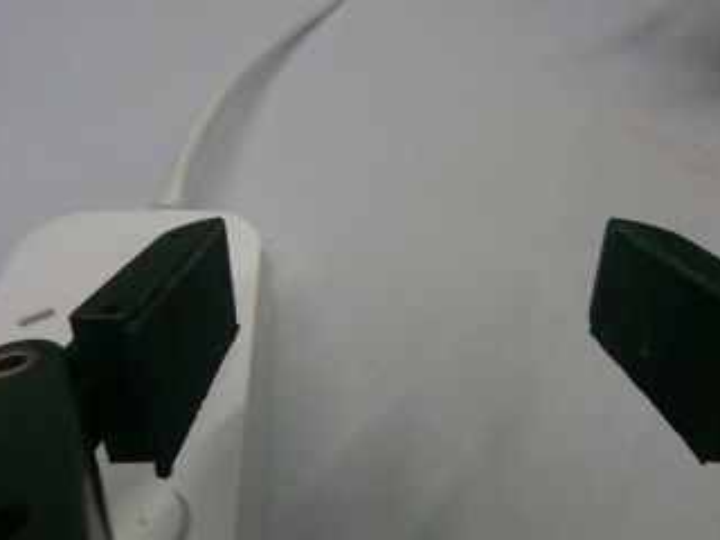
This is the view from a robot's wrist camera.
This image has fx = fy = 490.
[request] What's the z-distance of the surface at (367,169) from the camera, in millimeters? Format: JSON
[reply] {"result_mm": 219}
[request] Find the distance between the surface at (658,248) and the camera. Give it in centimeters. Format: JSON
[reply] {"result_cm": 8.4}
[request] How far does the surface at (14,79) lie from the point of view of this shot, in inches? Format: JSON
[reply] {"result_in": 10.4}
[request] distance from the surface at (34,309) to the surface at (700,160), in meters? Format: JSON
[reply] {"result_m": 0.280}
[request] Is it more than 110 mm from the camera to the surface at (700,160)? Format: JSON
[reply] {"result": true}
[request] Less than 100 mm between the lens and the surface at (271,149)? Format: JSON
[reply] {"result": false}
